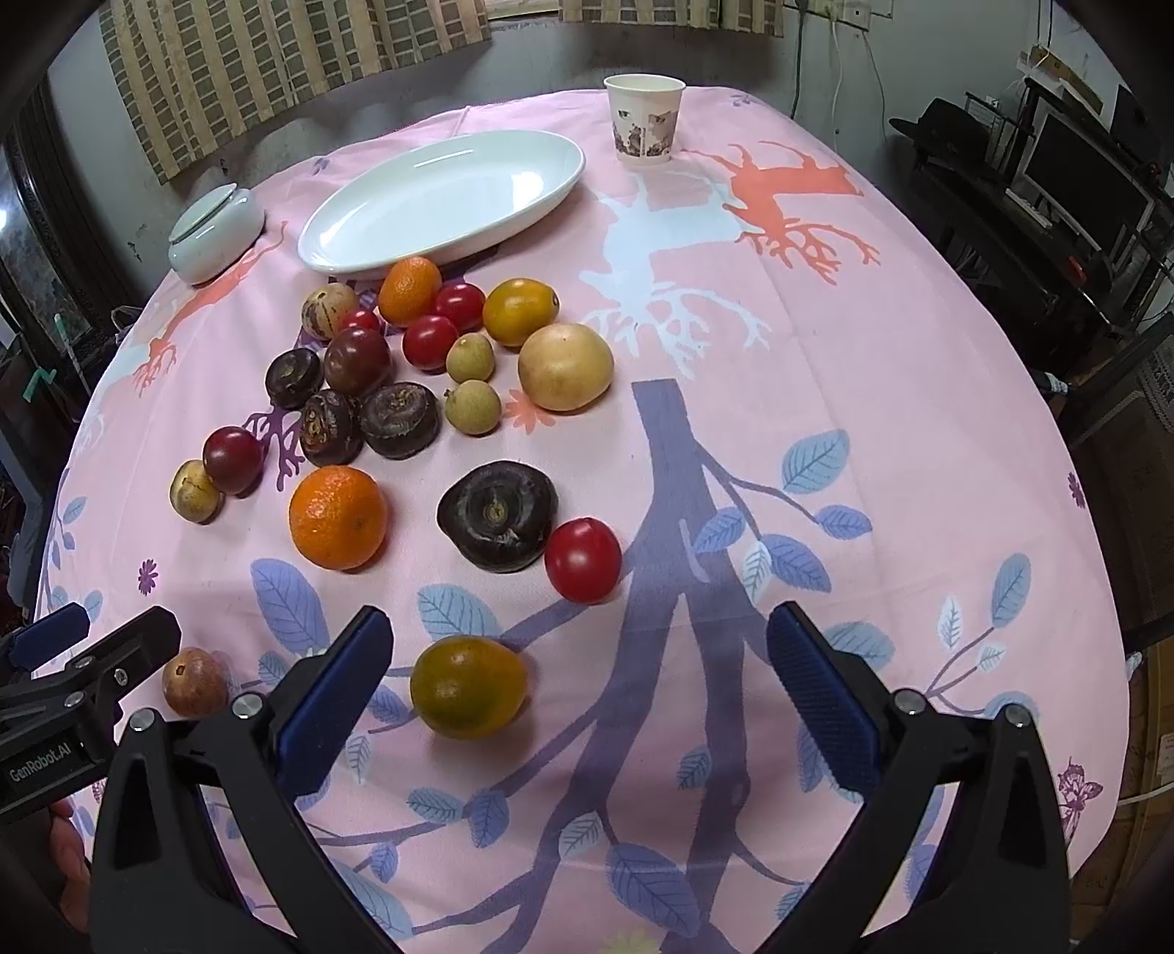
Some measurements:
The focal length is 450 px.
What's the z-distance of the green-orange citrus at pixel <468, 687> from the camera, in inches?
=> Around 5.4 inches.
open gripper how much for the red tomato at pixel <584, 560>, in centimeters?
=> Just about 3.0 centimeters.
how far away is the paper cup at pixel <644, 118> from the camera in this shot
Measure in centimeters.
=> 29.5 centimeters or so.
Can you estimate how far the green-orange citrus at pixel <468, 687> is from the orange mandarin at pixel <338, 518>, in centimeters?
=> 8.7 centimeters or so.
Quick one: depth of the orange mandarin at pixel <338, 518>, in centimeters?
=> Maybe 16.6 centimeters.
